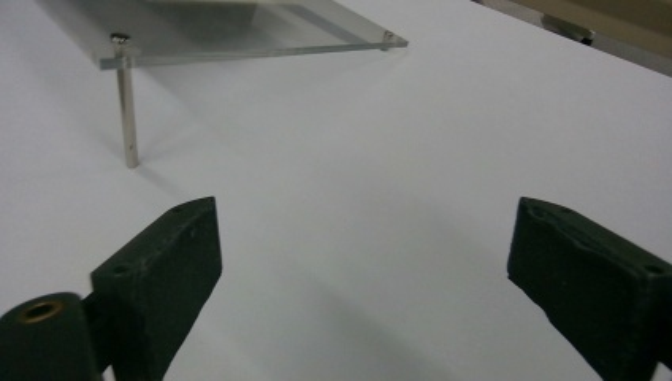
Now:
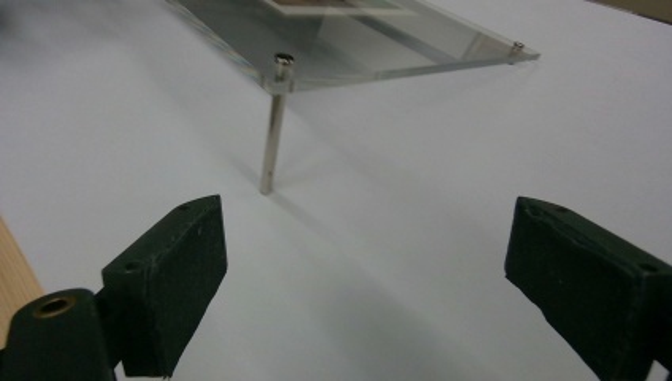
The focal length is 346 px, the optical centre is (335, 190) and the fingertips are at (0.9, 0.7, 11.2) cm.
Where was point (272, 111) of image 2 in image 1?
[119, 86]
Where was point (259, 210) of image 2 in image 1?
[126, 184]
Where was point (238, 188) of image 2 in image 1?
[103, 162]
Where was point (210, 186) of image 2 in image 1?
[73, 161]
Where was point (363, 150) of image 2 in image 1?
[231, 124]
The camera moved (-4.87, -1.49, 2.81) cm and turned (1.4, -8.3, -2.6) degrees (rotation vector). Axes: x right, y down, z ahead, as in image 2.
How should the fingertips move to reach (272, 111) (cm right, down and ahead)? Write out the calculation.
Match in image 1: (119, 86)
Lens distortion: small
Corrected for the turn = (119, 86) rotated by (-1.4, 8.3, 2.6) degrees = (189, 95)
Shift in x = 189 − 272 = -83 px
Pixels from centre = 189 − 335 = -146 px
Depth = (focal length × move right − pixels from centre × move ahead) ÷ shift = (346 × (-4.87) − (-146) × 2.81) ÷ (-83) = (-1685.02 − (-410.26)) ÷ (-83) = -1274.76 ÷ (-83) = 15.4 cm
Right of the camera = (x − centre x) × depth ÷ focal length = (272 − 335) × 15.4 ÷ 346 = -2.8 cm
Down from the camera = (y − centre y) × depth ÷ focal length = (111 − 190) × 15.4 ÷ 346 = -3.5 cm
Offset = (right, down, depth) − fingertips = (-2.8, -3.5, 15.4) − (0.9, 0.7, 11.2) = (-3.7, -4.2, 4.2) cm
Would the fingertips close on that exact spot? no
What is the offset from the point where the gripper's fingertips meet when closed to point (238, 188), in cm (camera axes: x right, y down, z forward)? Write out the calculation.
Match in image 1: (103, 162)
Lens distortion: small
Corrected for the turn = (103, 162) rotated by (-1.4, 8.3, 2.6) degrees = (171, 164)
Shift in x = 171 − 238 = -67 px
Pixels from centre = 171 − 335 = -164 px
Depth = (focal length × move right − pixels from centre × move ahead) ÷ shift = (346 × (-4.87) − (-164) × 2.81) ÷ (-67) = (-1685.02 − (-460.84)) ÷ (-67) = -1224.18 ÷ (-67) = 18.3 cm
Right of the camera = (x − centre x) × depth ÷ focal length = (238 − 335) × 18.3 ÷ 346 = -5.1 cm
Down from the camera = (y − centre y) × depth ÷ focal length = (188 − 190) × 18.3 ÷ 346 = -0.1 cm
Offset = (right, down, depth) − fingertips = (-5.1, -0.1, 18.3) − (0.9, 0.7, 11.2) = (-6.0, -0.8, 7.1) cm
Would the fingertips close on that exact spot? no
